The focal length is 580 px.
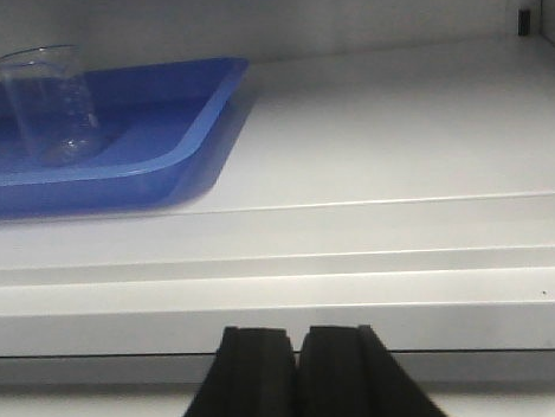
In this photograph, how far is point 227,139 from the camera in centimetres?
43.6

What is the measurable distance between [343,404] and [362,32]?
0.577 meters

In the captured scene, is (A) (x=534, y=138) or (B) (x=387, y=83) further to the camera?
(B) (x=387, y=83)

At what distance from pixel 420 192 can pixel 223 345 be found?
22.2 centimetres

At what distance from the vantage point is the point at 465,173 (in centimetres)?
32.6

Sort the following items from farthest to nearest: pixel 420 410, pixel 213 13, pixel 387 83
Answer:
pixel 213 13, pixel 387 83, pixel 420 410

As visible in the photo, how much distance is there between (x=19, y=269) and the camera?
0.293m

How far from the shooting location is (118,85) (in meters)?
0.549

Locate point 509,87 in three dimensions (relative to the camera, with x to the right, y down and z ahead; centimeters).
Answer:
(18.0, -9.4, 45.3)

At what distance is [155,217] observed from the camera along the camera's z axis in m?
0.331

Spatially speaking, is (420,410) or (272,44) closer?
(420,410)

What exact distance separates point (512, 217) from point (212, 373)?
213 mm

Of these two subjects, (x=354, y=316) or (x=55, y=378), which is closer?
(x=354, y=316)

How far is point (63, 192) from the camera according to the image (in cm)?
32.7

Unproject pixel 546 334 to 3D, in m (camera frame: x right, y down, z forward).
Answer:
(0.107, 0.050, 0.231)

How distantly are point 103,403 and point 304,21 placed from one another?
45.8 cm

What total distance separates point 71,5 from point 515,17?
0.468 m

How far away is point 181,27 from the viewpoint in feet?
2.126

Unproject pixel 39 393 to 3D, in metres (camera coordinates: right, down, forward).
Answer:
(-0.119, 0.093, 0.300)

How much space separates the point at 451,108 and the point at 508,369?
231 millimetres

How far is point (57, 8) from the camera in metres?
0.661

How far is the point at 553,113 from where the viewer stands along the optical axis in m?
0.388

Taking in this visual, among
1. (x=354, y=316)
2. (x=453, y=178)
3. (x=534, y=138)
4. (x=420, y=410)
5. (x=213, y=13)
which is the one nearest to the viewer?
(x=420, y=410)
